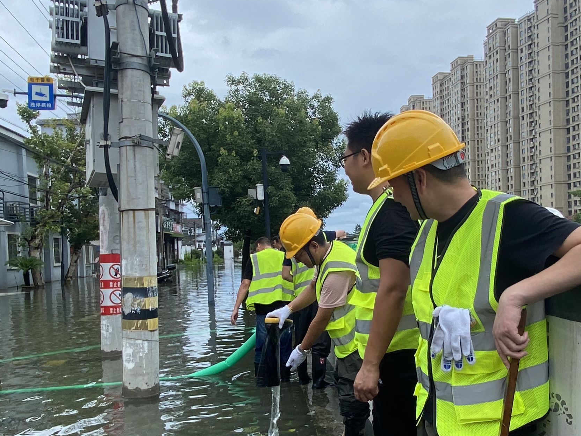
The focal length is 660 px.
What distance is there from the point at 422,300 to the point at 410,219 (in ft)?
2.26

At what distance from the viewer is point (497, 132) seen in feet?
220

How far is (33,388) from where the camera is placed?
783 cm

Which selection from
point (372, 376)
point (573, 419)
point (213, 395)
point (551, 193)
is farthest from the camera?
point (551, 193)

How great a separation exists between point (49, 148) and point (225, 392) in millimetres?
26173

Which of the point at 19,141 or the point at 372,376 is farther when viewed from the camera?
the point at 19,141

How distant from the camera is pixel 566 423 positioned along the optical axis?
1803 millimetres

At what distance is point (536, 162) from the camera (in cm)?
6245

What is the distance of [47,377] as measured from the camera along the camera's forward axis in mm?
8765

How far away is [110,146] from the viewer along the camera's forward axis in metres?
7.96

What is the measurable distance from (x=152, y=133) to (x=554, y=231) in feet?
19.2

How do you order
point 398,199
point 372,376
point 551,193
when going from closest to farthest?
1. point 398,199
2. point 372,376
3. point 551,193

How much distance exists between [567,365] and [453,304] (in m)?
0.37

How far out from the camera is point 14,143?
35.5m

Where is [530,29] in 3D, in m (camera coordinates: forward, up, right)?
(63.62, 18.06, 23.32)

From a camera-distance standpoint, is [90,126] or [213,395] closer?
[213,395]

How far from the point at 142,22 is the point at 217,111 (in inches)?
796

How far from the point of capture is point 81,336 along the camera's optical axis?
13083 mm

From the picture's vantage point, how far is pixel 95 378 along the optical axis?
27.9 feet

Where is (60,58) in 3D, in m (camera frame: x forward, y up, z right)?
(9.17, 2.11, -3.05)

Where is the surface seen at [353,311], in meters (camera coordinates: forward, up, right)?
(3.75, -0.55, 0.38)

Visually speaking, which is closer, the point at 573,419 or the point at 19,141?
the point at 573,419

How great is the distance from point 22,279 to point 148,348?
29.5 metres
